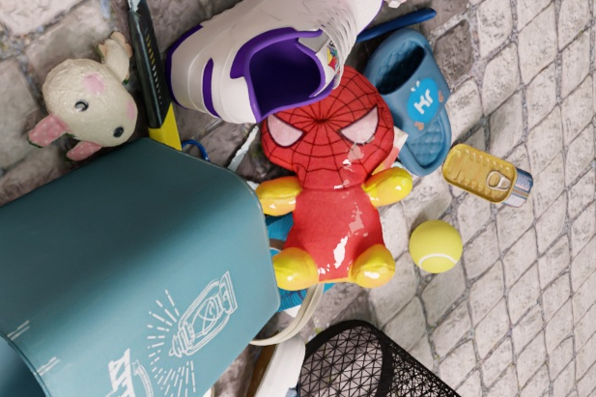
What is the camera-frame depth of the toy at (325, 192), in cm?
84.0
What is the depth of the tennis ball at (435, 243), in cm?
109.1
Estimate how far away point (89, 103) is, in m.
0.660
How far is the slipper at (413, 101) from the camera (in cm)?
97.6
